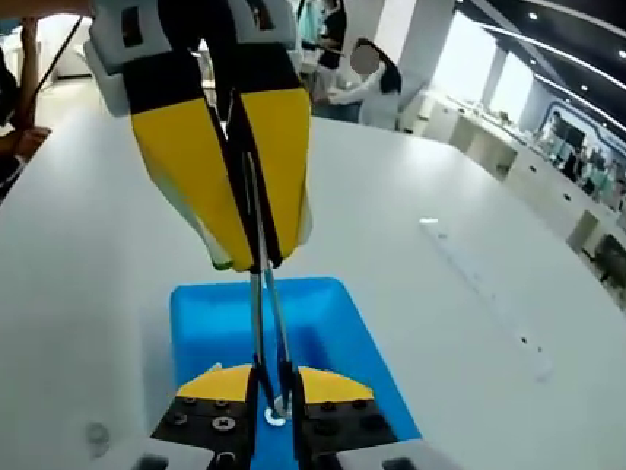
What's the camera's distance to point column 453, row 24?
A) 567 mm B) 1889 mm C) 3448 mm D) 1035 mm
C
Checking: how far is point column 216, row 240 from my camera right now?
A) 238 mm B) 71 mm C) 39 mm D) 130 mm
B
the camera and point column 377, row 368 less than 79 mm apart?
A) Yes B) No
B
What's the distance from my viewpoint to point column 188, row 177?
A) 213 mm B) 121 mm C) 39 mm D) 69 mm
D
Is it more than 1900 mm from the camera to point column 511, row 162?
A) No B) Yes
B
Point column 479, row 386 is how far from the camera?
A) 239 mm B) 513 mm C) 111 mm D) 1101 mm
A
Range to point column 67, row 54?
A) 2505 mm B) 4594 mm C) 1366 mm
A
